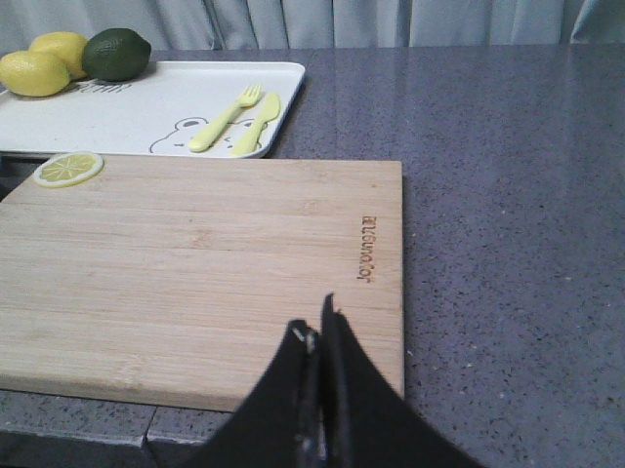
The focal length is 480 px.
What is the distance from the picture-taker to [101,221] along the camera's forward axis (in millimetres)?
370

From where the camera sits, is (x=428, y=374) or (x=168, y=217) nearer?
(x=428, y=374)

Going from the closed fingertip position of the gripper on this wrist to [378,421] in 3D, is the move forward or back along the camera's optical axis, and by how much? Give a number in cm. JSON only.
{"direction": "back", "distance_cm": 4.5}

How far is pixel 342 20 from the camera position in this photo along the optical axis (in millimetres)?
720

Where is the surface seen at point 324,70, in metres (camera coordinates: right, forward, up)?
(0.021, 0.666, 0.210)

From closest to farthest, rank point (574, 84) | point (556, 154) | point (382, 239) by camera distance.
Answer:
point (382, 239), point (556, 154), point (574, 84)

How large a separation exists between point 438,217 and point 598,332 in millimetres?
135

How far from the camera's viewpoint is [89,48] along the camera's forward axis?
62.8cm

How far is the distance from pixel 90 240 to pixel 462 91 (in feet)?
1.457

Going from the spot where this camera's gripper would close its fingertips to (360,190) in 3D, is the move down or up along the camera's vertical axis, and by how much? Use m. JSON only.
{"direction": "up", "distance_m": 0.058}

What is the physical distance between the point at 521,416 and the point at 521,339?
5.0cm

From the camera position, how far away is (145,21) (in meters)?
0.766

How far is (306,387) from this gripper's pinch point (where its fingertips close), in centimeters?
3.4

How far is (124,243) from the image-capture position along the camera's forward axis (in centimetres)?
34.7

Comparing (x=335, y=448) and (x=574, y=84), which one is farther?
(x=574, y=84)

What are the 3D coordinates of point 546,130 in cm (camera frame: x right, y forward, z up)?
(23.7, 48.5, 9.3)

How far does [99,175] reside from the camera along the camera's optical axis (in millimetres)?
426

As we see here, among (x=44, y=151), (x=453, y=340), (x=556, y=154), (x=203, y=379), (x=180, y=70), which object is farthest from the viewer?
(x=180, y=70)

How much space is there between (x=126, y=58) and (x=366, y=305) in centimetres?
51.3

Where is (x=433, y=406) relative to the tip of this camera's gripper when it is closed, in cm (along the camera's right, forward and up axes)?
(6.0, 13.2, -6.2)

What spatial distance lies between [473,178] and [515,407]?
222 mm

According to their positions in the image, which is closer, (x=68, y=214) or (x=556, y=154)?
(x=68, y=214)

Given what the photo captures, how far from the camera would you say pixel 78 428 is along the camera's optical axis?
0.822 ft

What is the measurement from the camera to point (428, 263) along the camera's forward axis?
335 mm

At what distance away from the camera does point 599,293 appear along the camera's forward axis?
0.996 feet

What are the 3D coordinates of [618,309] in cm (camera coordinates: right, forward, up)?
(18.6, 29.2, -5.2)

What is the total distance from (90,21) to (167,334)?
2.248ft
